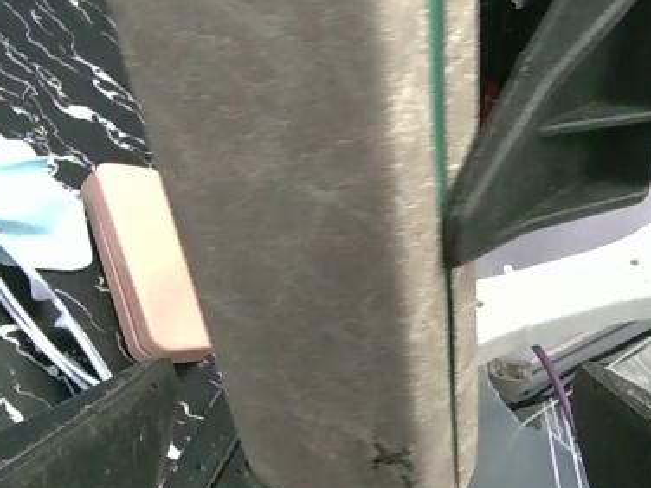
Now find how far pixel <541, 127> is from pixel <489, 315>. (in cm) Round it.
34

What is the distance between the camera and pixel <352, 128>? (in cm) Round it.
12

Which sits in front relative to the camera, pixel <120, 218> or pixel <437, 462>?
pixel <437, 462>

